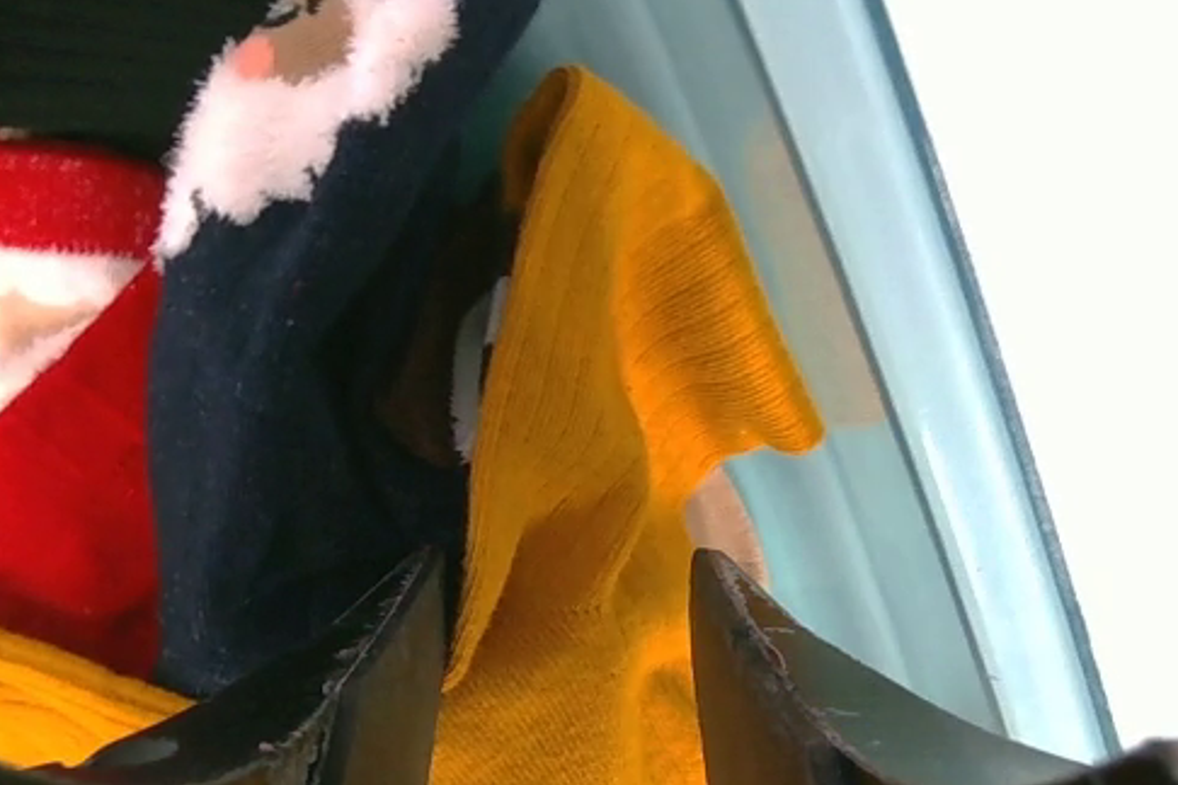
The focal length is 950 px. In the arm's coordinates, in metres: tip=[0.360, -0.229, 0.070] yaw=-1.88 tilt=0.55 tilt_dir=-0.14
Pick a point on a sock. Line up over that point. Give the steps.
Sock: pixel (44, 1)
Going straight down, the gripper lands at: (567, 566)
Offset right in the picture ≈ -0.069 m
Offset up in the picture ≈ 0.083 m
Picture right, in the arm's axes = (cos(yaw), sin(yaw)) = (cos(-1.88), sin(-1.88)) = (-0.304, -0.953)
Picture up, in the arm's axes = (-sin(yaw), cos(yaw)) = (0.953, -0.304)
Move = offset right * picture right + offset up * picture up = -0.069 * (-0.304, -0.953) + 0.083 * (0.953, -0.304) = (0.100, 0.041) m
New position = tip + move = (0.360, -0.229) + (0.100, 0.041) = (0.460, -0.188) m
Distance to move = sqrt(0.100^2 + 0.041^2) = 0.108 m
Already lined up (within 0.02 m)? 0.108 >= 0.02, so no
